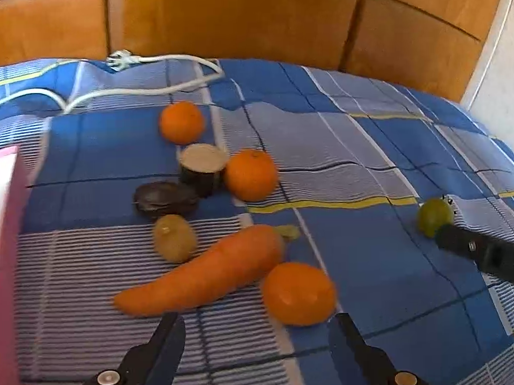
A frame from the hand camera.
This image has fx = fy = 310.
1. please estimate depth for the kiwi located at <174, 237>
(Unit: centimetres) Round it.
17 cm
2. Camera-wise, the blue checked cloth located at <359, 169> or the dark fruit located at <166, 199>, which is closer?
the dark fruit
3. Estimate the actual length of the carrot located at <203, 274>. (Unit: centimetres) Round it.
10 cm
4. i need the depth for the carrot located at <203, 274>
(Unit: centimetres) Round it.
15 cm
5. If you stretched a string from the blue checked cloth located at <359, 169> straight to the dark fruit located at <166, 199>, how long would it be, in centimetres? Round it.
18 cm
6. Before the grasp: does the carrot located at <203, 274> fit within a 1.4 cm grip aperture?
no
